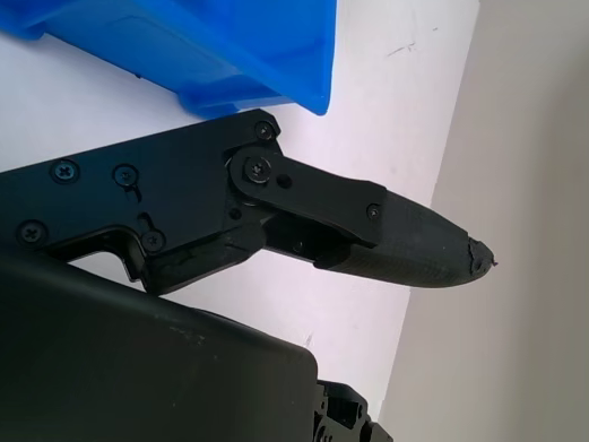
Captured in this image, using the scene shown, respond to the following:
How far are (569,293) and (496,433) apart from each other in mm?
159

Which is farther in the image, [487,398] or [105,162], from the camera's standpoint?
[487,398]

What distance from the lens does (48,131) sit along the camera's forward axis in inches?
7.18

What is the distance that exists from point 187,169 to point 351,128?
323 mm

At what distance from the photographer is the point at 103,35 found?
0.172 metres

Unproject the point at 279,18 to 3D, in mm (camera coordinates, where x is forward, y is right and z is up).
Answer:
(231, -8, 104)

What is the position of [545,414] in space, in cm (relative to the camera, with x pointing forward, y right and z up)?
(42.1, 24.2, -18.6)

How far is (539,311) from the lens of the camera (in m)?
0.458

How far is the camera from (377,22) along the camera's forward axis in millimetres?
415

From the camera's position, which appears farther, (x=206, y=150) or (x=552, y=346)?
(x=552, y=346)

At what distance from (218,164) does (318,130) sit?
0.273 m

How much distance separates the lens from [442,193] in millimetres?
560

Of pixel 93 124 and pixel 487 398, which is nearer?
pixel 93 124

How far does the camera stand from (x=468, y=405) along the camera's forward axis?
454mm

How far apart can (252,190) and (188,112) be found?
176 mm

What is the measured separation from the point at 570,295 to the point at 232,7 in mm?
421

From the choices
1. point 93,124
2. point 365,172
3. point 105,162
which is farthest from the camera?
point 365,172

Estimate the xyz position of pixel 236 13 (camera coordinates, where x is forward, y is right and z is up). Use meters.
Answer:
(0.246, -0.032, 0.114)

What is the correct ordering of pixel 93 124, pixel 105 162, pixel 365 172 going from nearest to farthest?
1. pixel 105 162
2. pixel 93 124
3. pixel 365 172

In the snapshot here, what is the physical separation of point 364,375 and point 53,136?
13.60 inches

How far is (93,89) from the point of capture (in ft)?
0.650

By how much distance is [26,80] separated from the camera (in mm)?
176

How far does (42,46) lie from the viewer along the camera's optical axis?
18.1 centimetres
